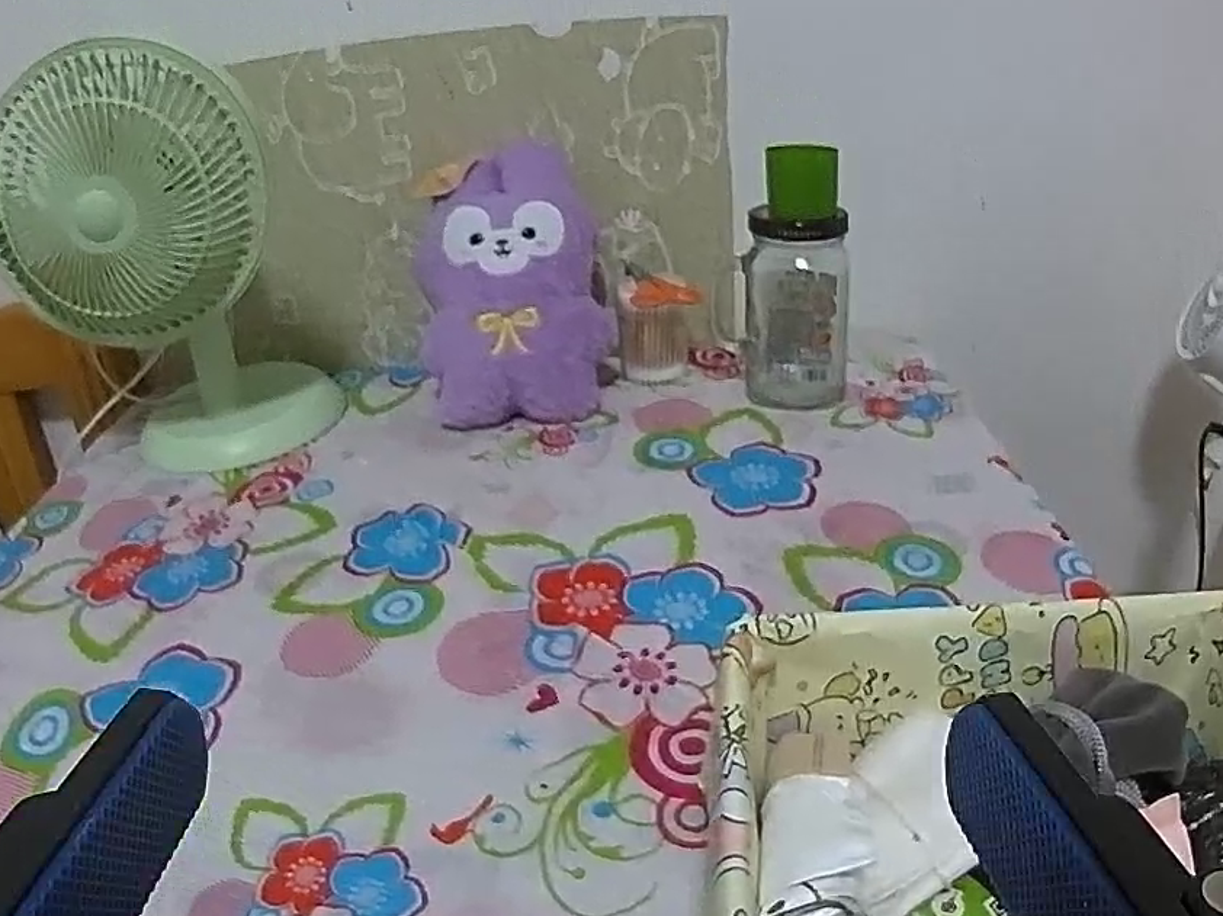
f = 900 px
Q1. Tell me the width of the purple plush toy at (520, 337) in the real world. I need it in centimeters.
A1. Approx. 12.5 centimeters

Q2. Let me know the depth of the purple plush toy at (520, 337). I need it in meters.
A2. Approx. 0.630 meters

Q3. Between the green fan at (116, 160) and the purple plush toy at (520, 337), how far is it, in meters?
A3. Approx. 0.303 meters

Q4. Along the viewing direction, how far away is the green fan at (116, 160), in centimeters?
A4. Approx. 48.3 centimeters

